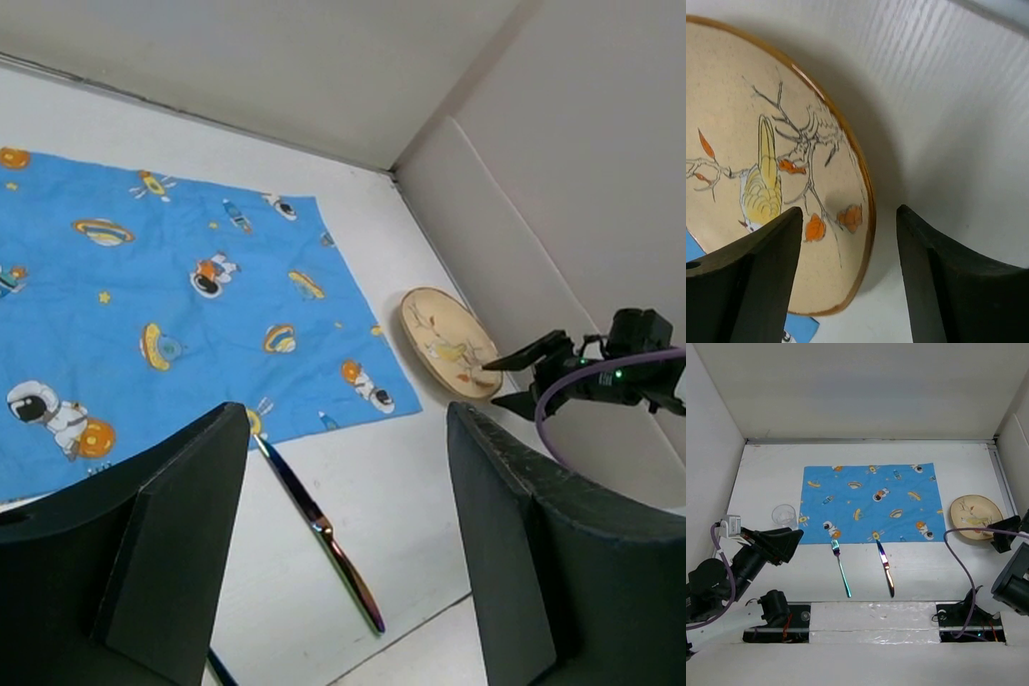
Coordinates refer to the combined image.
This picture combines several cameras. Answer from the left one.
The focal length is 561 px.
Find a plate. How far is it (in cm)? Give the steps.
Pixel: (452, 339)
Edges: (413, 289), (489, 398)
Apparent size = √((489 − 413)² + (398 − 289)²) = 133 px
Real size ≈ 19.9 cm
Distance from the camera = focal length × real size ÷ apparent size = 561 × 19.9 ÷ 133 = 83.9 cm
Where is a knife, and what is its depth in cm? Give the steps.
Pixel: (320, 535)
Edges: (259, 429), (384, 631)
Apparent size = √((384 − 259)² + (631 − 429)²) = 238 px
Real size ≈ 21.9 cm
Distance from the camera = focal length × real size ÷ apparent size = 561 × 21.9 ÷ 238 = 51.6 cm
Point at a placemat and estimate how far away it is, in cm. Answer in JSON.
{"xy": [119, 313], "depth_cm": 52.1}
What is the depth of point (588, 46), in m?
0.870
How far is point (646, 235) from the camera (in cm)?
82.6
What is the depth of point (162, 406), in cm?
49.5
